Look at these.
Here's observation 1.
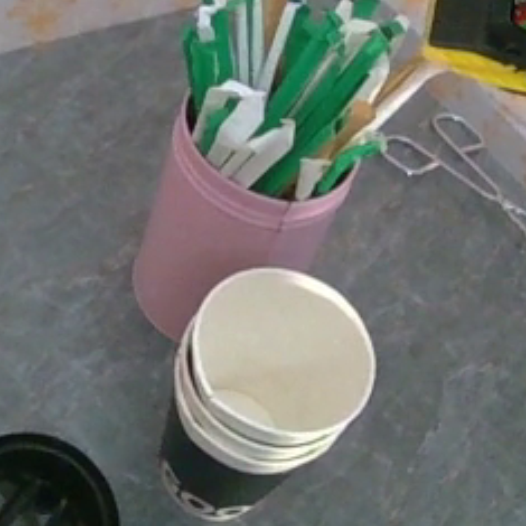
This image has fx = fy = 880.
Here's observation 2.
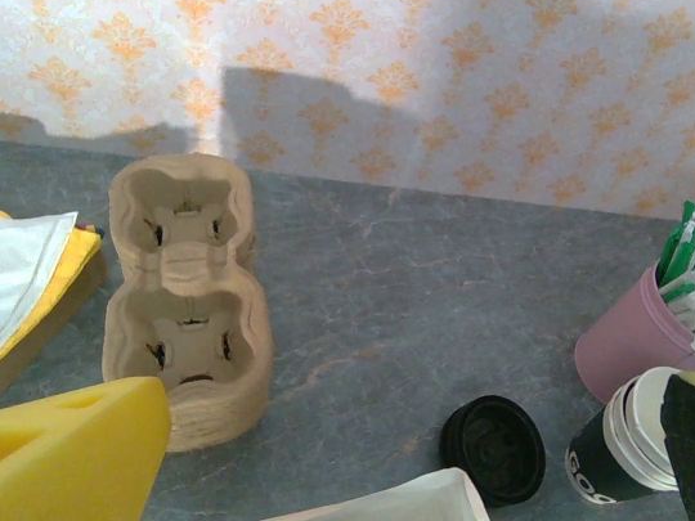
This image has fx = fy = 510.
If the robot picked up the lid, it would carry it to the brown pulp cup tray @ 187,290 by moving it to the left in the frame.
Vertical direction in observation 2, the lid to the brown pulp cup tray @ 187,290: up.
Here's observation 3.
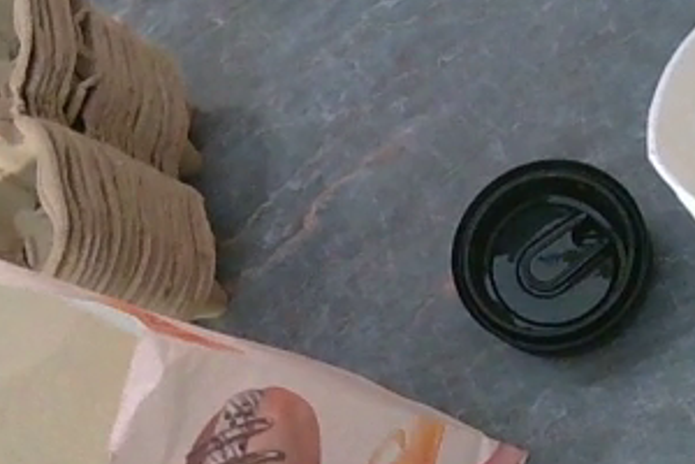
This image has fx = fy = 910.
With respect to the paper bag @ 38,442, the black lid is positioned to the right in the frame.
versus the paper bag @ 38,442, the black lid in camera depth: farther
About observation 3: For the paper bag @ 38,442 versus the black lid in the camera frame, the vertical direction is down.
